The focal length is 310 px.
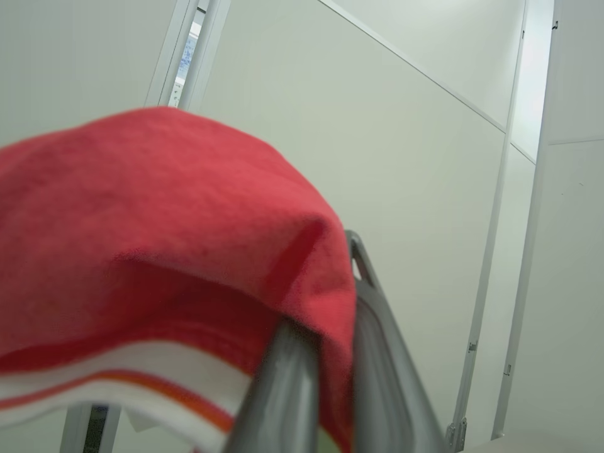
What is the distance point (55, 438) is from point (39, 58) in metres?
0.553

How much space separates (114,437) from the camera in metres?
0.525

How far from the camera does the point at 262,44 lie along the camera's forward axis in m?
0.589

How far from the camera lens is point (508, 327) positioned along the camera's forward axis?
3.245ft

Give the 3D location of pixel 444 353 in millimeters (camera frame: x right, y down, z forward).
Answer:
(455, 409, 937)

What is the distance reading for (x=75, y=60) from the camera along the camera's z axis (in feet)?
1.534

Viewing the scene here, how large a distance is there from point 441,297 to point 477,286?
0.657 ft

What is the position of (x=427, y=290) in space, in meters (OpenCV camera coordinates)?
(0.370, 0.190, 0.873)

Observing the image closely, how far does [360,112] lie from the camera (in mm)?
709

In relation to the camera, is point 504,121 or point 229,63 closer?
point 229,63

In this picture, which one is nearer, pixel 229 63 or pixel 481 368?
pixel 229 63

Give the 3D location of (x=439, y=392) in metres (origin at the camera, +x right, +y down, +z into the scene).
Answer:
(0.439, 0.537, 0.934)

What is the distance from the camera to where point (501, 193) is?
3.278ft

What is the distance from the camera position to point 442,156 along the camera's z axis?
0.863 meters

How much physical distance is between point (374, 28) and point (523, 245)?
87.1 cm

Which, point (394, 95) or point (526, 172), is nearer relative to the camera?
point (394, 95)

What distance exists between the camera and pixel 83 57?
472 millimetres

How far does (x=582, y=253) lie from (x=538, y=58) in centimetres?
76.5

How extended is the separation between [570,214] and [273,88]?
3.099ft

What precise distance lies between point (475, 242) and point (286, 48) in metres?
0.824

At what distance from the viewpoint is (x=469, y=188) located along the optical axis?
0.937 metres

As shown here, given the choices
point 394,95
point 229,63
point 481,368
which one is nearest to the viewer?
point 229,63

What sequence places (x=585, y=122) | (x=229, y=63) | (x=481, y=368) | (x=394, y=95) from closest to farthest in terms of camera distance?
(x=229, y=63) → (x=394, y=95) → (x=585, y=122) → (x=481, y=368)
